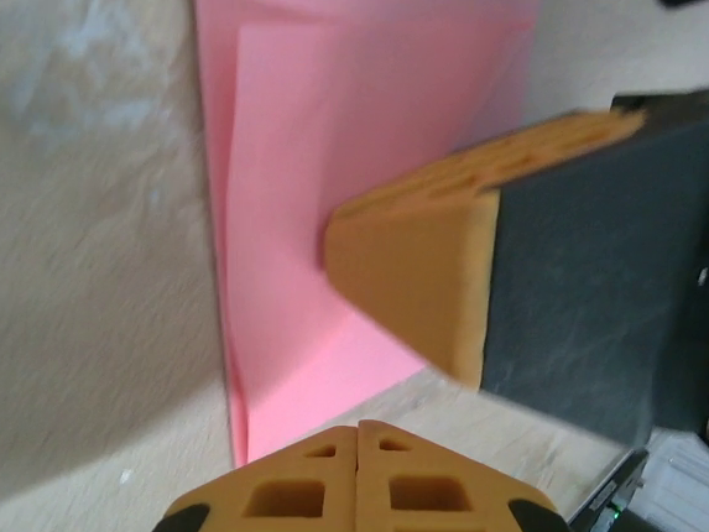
The distance between the lens and the paper @ column 329, row 135 is 9.8 cm.
The surface at column 606, row 182 appears at a camera distance of 7.3 cm.
The range from the camera to the surface at column 556, row 324 is 8.1 cm.
The estimated depth of the surface at column 663, row 201 from the camera is 7.3 cm.
Along the camera's viewing axis, the surface at column 236, row 291 is 9.6 cm out.
The surface at column 193, row 45 sits 7.5 cm from the camera.
The distance separating the paper @ column 329, row 135 and the surface at column 556, row 324 is roughly 5.6 cm.
The surface at column 212, row 301 is at a depth of 9.3 cm.
